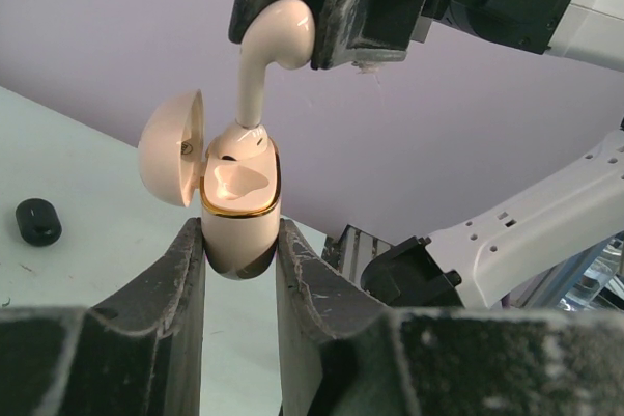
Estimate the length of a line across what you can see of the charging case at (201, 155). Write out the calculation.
True span ≈ 4.9 cm
Edge pixels: (161, 106), (275, 244)
Span in the image = sqrt((275 - 161)^2 + (244 - 106)^2) = 179 px
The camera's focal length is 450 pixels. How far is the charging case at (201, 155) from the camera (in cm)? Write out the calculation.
Depth = focal length * true span / span in the image = 450 * 4.9 / 179 = 12.3 cm
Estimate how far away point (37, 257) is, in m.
0.438
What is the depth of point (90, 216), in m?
0.525
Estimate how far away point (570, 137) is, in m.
0.595
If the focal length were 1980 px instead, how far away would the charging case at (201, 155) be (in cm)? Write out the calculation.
Depth = focal length * true span / span in the image = 1980 * 4.9 / 179 = 54.2 cm
